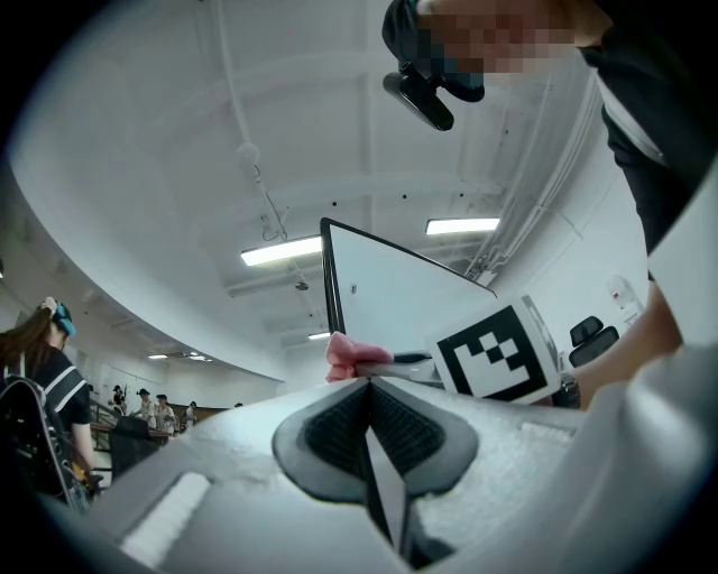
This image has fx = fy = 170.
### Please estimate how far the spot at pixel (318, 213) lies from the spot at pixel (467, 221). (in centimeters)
205.7 cm.

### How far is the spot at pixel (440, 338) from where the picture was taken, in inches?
4.6 in.

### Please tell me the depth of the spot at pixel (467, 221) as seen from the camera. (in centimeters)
189.2 cm.

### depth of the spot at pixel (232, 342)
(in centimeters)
262.0 cm.

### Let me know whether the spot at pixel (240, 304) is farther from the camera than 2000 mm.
Yep.

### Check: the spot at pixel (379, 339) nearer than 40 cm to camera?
Yep.

